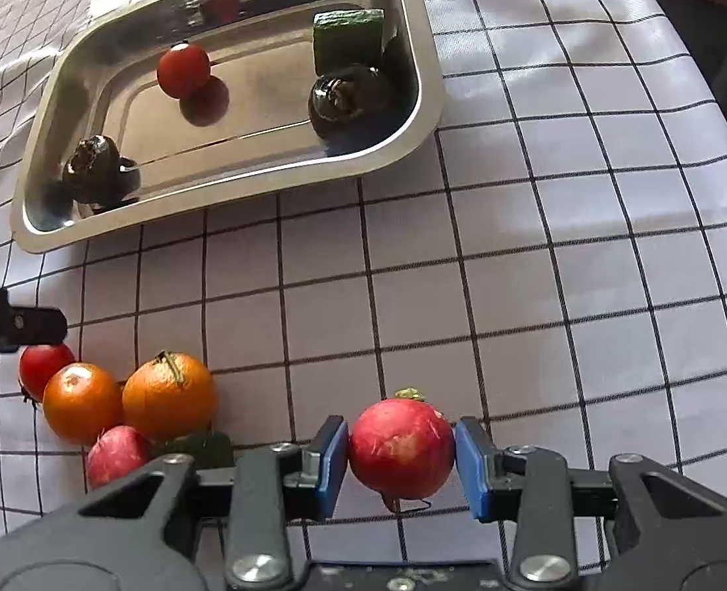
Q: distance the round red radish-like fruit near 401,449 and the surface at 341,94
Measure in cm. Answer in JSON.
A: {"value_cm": 16.4}
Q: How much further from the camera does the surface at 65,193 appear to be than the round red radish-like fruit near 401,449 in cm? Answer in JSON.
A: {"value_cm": 14.5}
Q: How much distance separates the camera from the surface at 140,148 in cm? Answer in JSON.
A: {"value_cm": 27.2}
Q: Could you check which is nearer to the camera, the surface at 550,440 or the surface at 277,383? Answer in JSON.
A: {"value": "surface at 550,440"}
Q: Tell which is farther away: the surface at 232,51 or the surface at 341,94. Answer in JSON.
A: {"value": "surface at 232,51"}
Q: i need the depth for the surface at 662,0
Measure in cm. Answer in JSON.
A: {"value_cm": 23.8}
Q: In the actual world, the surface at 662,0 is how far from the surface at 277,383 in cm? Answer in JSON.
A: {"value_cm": 33.4}
